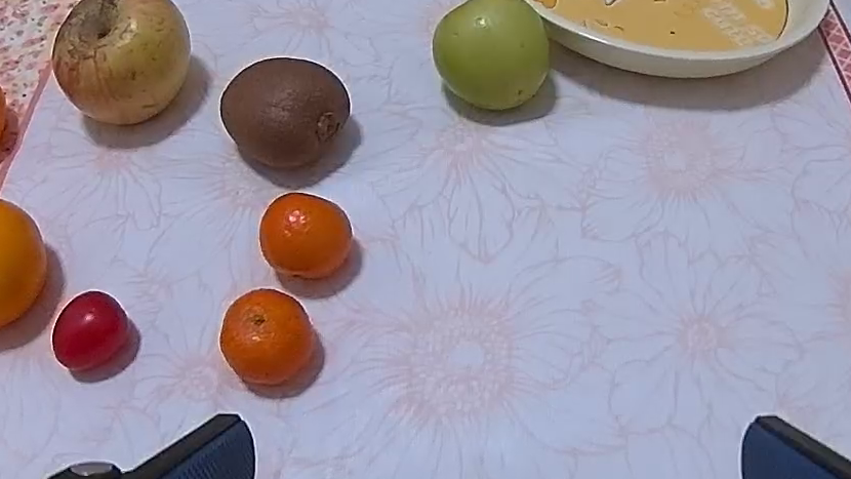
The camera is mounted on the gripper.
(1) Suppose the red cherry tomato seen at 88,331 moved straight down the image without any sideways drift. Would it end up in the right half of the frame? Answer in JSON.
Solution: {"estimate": "no"}
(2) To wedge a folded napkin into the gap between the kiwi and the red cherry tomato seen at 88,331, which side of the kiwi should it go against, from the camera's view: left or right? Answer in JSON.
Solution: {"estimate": "left"}
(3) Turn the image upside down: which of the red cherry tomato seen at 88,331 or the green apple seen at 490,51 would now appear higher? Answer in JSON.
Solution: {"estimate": "the red cherry tomato"}
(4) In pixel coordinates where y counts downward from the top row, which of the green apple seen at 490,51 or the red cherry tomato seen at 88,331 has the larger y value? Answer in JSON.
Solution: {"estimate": "the red cherry tomato"}
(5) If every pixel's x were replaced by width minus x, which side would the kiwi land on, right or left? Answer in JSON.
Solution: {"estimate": "right"}
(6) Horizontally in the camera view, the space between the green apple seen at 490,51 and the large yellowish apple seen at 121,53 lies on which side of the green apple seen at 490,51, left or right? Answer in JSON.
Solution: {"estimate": "left"}
